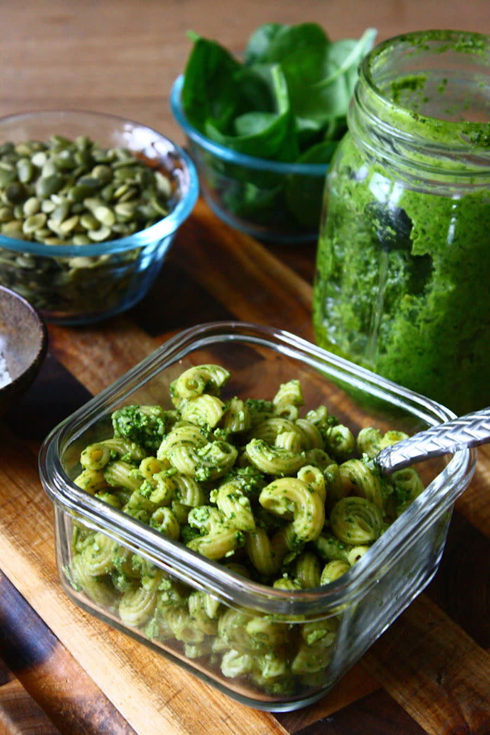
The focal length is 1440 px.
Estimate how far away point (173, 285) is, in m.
0.761
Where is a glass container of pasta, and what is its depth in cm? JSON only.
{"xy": [247, 510], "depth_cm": 52.9}
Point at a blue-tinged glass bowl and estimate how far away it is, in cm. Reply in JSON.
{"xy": [256, 187], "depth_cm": 77.2}
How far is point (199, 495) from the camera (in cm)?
54.5
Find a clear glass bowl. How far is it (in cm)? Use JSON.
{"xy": [224, 586], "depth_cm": 51.0}
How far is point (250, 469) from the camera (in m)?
0.554
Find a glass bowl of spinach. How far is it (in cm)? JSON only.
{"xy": [267, 124], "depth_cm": 77.7}
